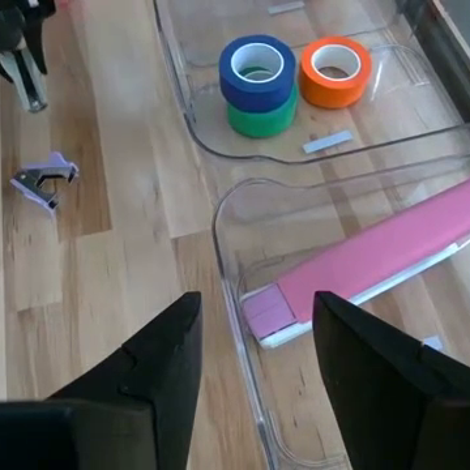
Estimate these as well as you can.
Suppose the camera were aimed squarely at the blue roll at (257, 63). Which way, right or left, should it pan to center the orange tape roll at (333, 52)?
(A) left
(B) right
(B)
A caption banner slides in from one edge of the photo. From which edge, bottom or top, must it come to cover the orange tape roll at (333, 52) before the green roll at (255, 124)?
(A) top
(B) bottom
(A)
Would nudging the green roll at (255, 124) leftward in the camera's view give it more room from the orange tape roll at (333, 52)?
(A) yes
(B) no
(A)
